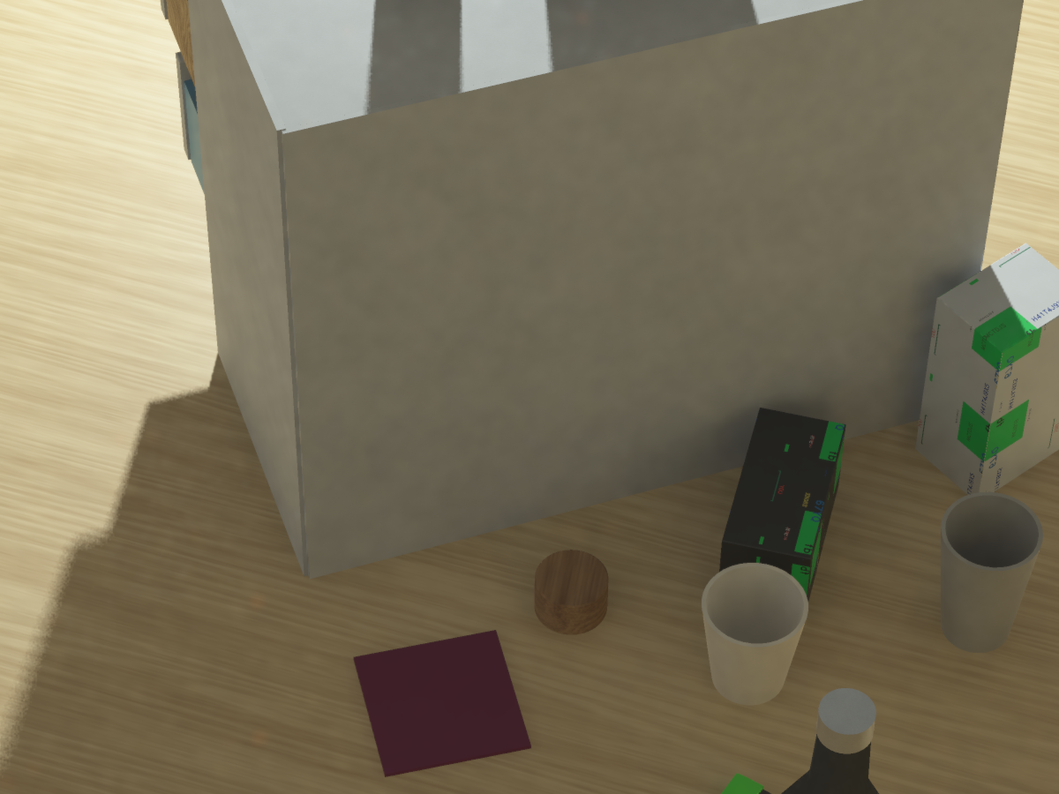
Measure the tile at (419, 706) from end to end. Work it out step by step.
Real size ≈ 10.1 cm
Edge pixels: (369, 717), (513, 688)
Size in pixels = √((513 - 369)² + (717 - 688)²) = 147 px
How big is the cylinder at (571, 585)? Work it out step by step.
Real size ≈ 5.9 cm
Edge pixels: (569, 634), (573, 550)
Size in pixels = √((573 - 569)² + (634 - 550)²) = 84 px
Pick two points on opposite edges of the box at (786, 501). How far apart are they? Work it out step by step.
Real size ≈ 6.8 cm
Edge pixels: (737, 489), (831, 513)
Size in pixels = √((831 - 737)² + (513 - 489)²) = 97 px
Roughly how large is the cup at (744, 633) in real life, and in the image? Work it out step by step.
Real size ≈ 9.6 cm
Edge pixels: (724, 696), (768, 564)
Size in pixels = √((768 - 724)² + (696 - 564)²) = 139 px
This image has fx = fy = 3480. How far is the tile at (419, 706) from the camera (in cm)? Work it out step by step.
Depth = focal length × real size / size in pixels = 3480 × 10.1 / 147 = 239.1 cm
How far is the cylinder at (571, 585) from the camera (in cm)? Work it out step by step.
Depth = focal length × real size / size in pixels = 3480 × 5.9 / 84 = 244.4 cm
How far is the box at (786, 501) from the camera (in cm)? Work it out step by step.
Depth = focal length × real size / size in pixels = 3480 × 6.8 / 97 = 244.0 cm
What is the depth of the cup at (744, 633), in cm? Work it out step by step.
Depth = focal length × real size / size in pixels = 3480 × 9.6 / 139 = 240.3 cm
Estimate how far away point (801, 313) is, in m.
2.422
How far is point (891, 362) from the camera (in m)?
2.496
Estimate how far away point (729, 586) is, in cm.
237.0
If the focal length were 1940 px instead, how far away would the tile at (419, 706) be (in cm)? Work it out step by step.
Depth = focal length × real size / size in pixels = 1940 × 10.1 / 147 = 133.3 cm
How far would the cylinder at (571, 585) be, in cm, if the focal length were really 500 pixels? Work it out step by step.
Depth = focal length × real size / size in pixels = 500 × 5.9 / 84 = 35.1 cm
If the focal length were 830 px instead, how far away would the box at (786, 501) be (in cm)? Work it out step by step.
Depth = focal length × real size / size in pixels = 830 × 6.8 / 97 = 58.2 cm
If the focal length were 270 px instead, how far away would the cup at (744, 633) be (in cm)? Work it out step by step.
Depth = focal length × real size / size in pixels = 270 × 9.6 / 139 = 18.6 cm
